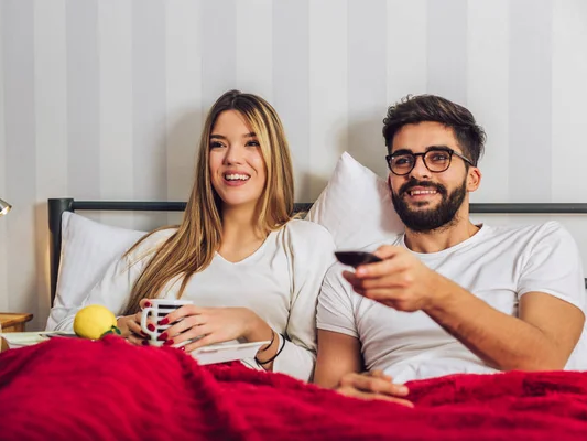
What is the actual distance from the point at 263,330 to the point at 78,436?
2.35 ft

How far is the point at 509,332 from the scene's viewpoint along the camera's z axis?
3.94 feet

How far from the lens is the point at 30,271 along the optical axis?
7.30ft

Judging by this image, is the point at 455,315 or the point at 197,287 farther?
the point at 197,287

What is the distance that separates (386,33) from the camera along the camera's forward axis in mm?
1893

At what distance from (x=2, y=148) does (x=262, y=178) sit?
1.07 metres

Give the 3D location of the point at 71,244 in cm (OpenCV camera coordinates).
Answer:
(-68, 7, 194)

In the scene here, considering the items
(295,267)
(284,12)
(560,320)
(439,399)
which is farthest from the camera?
(284,12)

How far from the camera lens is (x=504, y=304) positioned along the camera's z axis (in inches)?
54.9

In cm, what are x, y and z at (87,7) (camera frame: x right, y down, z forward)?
(-70, -72, 214)

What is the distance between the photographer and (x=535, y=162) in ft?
5.89

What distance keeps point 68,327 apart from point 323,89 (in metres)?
1.00

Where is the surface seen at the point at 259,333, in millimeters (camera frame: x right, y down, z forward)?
(-81, 267, 1496)

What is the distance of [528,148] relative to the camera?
5.90ft

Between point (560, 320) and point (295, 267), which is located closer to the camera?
point (560, 320)

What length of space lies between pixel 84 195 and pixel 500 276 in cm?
141

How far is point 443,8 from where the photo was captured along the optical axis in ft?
6.06

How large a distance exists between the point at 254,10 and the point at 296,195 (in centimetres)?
60

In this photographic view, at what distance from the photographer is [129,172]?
2.11m

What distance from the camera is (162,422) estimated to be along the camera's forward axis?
2.93ft

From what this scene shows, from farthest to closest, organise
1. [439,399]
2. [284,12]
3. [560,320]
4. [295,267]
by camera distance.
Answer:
[284,12] > [295,267] > [560,320] > [439,399]

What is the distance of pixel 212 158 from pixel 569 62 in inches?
40.9
